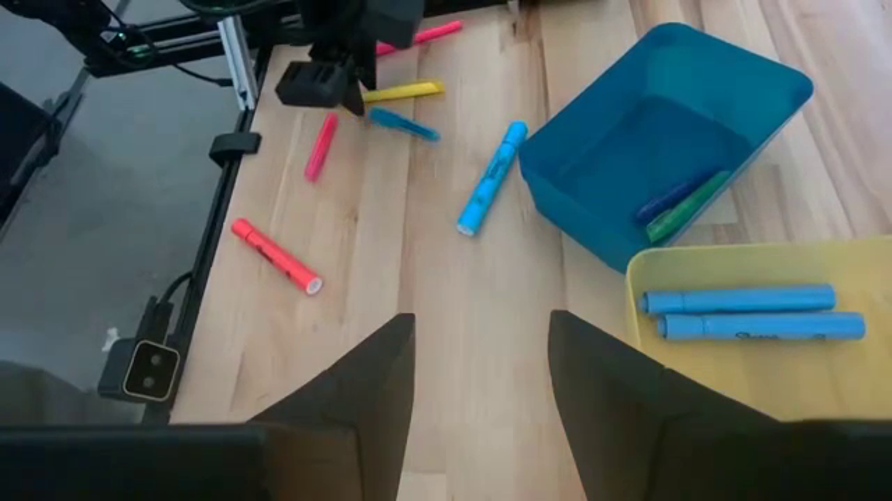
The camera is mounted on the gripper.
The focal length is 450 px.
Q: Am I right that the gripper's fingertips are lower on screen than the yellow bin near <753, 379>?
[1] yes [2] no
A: [2] no
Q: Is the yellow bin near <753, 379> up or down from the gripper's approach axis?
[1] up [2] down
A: [2] down
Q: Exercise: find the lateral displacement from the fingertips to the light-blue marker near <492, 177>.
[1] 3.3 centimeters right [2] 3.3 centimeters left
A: [1] 3.3 centimeters right
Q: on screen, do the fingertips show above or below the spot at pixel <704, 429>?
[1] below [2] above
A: [2] above
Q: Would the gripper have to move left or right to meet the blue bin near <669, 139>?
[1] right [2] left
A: [1] right
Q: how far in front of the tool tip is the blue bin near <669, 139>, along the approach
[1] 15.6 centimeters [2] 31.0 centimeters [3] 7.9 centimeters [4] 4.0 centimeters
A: [2] 31.0 centimeters
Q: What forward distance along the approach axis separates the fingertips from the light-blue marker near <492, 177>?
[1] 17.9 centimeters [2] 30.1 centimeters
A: [2] 30.1 centimeters
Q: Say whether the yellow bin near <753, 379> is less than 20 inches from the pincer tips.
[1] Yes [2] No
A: [1] Yes
